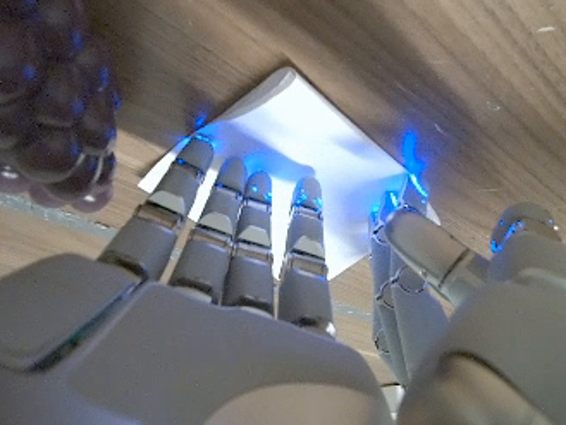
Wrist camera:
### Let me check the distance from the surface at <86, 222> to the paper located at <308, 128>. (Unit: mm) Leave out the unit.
160

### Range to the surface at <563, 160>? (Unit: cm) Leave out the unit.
19.4

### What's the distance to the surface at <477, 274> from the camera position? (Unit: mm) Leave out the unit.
126

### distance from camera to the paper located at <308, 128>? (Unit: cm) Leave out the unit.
16.3

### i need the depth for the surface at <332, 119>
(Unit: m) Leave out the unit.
0.162

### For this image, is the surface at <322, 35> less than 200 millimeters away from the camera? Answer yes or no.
yes

